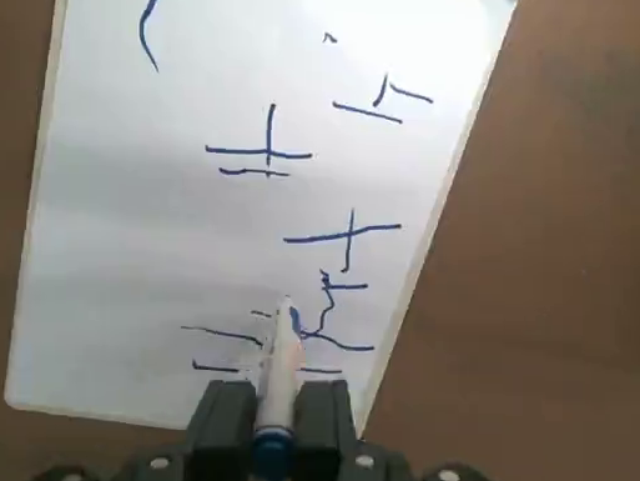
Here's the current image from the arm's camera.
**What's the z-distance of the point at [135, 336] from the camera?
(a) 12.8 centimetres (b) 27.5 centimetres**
b

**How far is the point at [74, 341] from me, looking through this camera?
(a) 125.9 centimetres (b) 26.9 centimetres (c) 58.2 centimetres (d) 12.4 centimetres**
b

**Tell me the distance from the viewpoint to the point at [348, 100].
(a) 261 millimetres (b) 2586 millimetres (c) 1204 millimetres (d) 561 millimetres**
a

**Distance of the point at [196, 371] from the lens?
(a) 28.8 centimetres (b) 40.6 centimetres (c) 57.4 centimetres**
a

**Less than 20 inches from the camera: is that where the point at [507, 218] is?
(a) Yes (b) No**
a

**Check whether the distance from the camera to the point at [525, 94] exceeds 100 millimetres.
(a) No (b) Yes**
b

